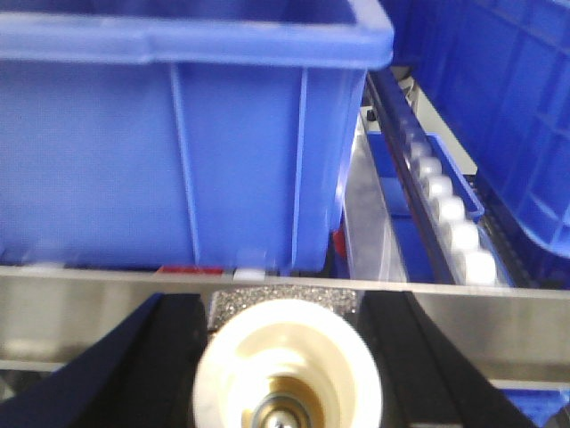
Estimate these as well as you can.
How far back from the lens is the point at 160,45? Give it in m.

Approx. 0.211m.

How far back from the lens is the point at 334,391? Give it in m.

Approx. 0.091m.

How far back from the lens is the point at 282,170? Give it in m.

Approx. 0.269m.

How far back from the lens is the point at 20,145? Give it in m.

Approx. 0.259m.

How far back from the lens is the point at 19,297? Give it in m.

Approx. 0.287m.

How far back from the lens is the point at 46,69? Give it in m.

Approx. 0.226m.

